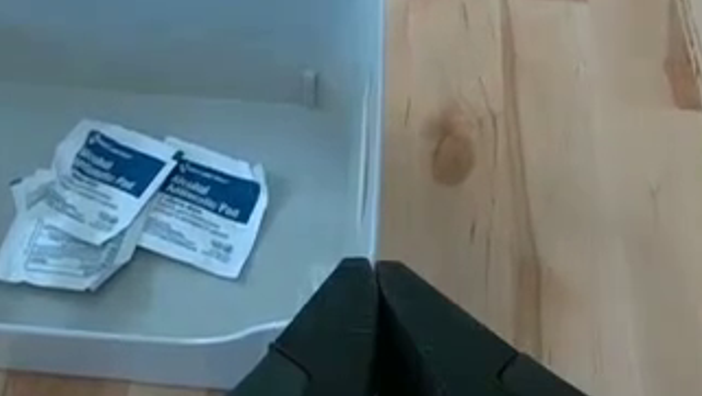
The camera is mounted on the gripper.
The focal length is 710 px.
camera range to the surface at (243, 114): 30.2 centimetres
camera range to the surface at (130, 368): 22.5 centimetres
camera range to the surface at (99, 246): 25.6 centimetres
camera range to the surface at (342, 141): 29.7 centimetres
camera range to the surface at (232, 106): 30.4 centimetres
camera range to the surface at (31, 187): 27.1 centimetres
